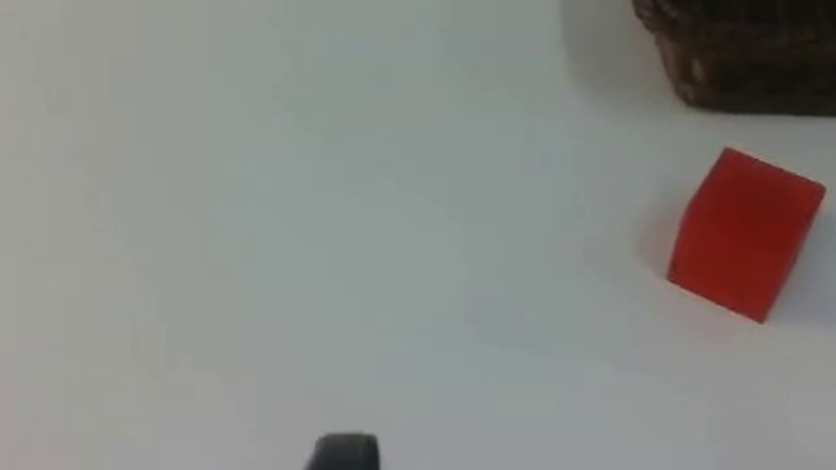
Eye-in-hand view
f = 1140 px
The true width of the red cube at [747, 221] is 5 cm.
